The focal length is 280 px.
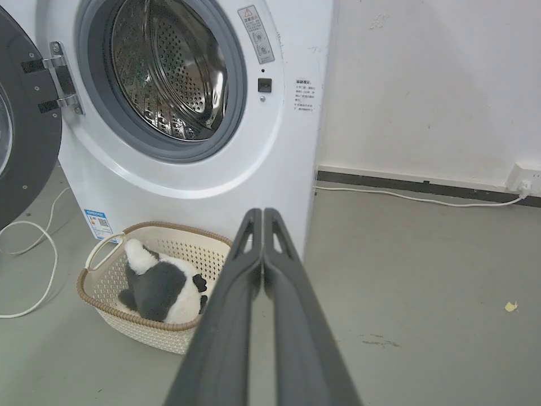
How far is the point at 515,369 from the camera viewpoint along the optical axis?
0.557 metres

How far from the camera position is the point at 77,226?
883 mm

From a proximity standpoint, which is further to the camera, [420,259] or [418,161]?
[418,161]

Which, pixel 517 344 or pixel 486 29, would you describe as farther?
pixel 486 29

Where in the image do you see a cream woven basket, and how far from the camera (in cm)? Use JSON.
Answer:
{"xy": [100, 287], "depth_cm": 57.8}

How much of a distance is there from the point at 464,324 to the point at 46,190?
1.445m

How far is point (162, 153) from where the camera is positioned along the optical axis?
58.2 cm

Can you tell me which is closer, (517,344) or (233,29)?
(233,29)

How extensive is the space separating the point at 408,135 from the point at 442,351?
0.662 metres

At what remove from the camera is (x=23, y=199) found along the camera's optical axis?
0.511 metres

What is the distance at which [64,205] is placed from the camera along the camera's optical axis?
0.981 metres

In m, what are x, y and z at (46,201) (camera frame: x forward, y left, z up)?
(1.005, 0.859, 0.008)

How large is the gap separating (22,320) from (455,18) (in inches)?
52.93

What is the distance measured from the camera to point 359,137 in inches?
39.29

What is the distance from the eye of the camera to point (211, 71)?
2.676 feet

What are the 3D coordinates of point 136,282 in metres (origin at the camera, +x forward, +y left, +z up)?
(0.592, 0.293, -0.173)

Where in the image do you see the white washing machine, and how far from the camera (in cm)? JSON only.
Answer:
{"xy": [212, 180], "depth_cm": 58.5}

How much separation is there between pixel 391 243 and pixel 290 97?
60.5cm

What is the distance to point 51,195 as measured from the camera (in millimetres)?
1039
